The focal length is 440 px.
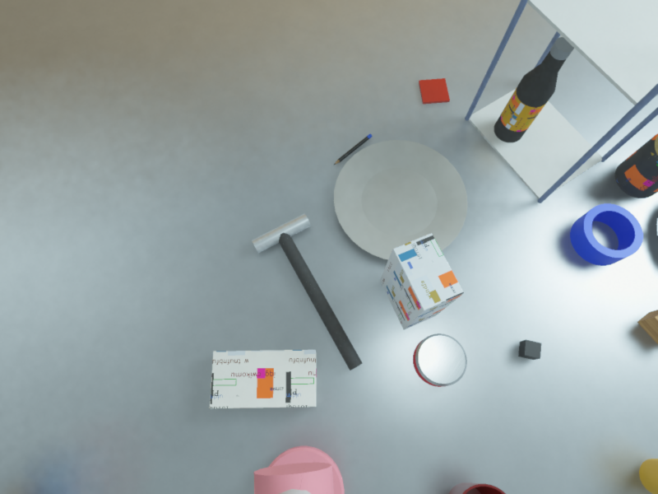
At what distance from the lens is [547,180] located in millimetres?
869

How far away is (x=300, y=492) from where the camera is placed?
0.489 metres

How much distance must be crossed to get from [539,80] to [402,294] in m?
0.431

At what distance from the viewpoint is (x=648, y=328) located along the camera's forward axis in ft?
2.516

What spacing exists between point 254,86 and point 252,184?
0.232 meters

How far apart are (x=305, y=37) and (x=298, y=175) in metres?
0.348

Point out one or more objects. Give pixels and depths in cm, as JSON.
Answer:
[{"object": "box", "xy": [263, 379], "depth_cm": 71.4}, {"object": "hammer", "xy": [309, 283], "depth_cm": 78.1}, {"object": "block", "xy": [530, 349], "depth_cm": 74.2}, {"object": "tile", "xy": [433, 90], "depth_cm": 93.9}]

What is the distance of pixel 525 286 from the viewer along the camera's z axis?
0.805 metres

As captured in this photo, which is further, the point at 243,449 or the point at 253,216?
the point at 253,216

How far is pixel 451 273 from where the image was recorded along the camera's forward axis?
62.9 cm

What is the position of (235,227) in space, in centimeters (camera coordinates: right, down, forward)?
(-17.8, -3.7, 84.4)

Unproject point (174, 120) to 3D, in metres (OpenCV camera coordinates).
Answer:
(-0.322, -0.263, 0.923)

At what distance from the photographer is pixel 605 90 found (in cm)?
94.6

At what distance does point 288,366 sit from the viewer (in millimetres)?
720

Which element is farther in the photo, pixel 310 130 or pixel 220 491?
pixel 310 130

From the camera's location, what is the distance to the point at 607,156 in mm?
871

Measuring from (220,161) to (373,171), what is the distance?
1.009ft

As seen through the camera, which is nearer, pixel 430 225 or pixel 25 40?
pixel 430 225
